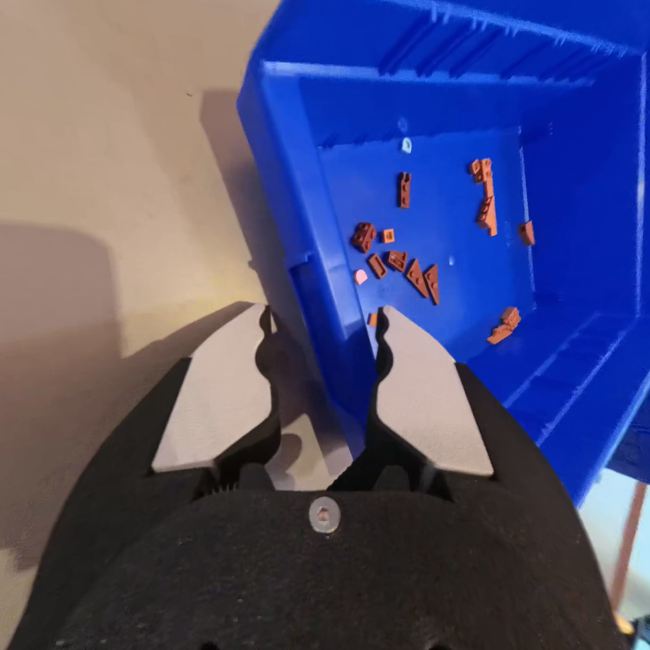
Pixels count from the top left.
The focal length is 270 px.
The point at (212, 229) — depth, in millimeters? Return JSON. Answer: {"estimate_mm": 131}
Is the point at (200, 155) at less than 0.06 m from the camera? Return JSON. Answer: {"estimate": false}
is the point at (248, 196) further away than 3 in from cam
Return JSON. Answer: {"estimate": true}
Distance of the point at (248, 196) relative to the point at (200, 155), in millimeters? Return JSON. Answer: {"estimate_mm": 26}
